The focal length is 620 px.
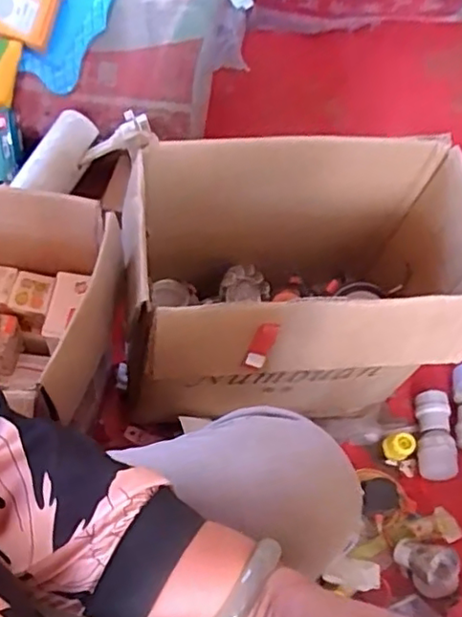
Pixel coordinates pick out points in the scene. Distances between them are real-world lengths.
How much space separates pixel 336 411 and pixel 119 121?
0.541 meters

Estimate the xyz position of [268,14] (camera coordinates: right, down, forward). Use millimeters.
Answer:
(53, -527, 1322)

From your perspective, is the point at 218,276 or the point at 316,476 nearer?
the point at 316,476

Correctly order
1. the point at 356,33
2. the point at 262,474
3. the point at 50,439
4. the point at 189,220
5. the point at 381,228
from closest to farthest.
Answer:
the point at 50,439 < the point at 262,474 < the point at 189,220 < the point at 381,228 < the point at 356,33

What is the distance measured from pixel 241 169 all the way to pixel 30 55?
448mm

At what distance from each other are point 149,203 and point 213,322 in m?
0.214

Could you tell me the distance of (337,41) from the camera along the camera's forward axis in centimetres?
137.7

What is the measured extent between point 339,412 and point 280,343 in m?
0.294

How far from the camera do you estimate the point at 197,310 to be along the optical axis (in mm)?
620

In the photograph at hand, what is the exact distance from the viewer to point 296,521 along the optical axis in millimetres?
387

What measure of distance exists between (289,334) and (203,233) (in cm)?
24.3

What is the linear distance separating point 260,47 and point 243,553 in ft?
3.896

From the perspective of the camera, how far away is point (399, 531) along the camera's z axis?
84.9 cm

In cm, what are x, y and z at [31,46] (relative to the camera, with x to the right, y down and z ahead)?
(-30.7, -38.4, 99.1)

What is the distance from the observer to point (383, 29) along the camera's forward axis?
1383mm

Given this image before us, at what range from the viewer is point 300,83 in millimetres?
1307

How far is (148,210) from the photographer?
2.580 feet

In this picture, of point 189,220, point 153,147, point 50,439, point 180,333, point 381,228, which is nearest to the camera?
point 50,439

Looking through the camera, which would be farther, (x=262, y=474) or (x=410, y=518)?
(x=410, y=518)

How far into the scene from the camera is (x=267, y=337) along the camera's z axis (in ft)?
2.130

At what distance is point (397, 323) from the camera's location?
684 millimetres

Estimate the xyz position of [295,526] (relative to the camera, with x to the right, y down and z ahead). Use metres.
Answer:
(0.041, 0.139, 0.387)

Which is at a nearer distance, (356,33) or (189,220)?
(189,220)
